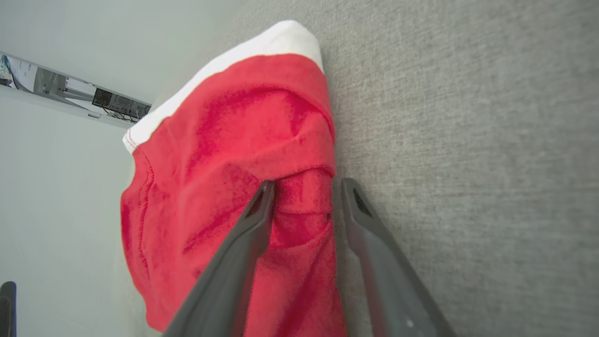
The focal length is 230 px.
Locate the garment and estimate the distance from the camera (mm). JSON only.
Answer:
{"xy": [224, 154], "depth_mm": 118}

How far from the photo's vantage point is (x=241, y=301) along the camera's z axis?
0.063 metres

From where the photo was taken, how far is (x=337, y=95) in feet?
0.392

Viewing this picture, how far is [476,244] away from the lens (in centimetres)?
6.8

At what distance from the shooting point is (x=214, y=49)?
0.947 feet

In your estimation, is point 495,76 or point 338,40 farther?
point 338,40

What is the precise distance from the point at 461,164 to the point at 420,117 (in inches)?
0.92

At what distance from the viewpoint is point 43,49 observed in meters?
0.807

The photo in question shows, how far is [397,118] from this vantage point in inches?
3.72

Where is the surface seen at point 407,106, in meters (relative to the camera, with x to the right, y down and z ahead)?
(0.044, -0.024, 0.093)

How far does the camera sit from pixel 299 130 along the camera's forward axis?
97 millimetres

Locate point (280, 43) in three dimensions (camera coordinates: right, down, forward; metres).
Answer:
(-0.009, -0.061, 0.112)

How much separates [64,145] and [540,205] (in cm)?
114.1

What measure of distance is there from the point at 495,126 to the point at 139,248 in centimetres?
20.5

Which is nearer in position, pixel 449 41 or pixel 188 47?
pixel 449 41

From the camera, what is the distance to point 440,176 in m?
0.079

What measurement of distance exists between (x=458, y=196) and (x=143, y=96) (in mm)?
1356

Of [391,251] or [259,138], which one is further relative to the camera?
[259,138]
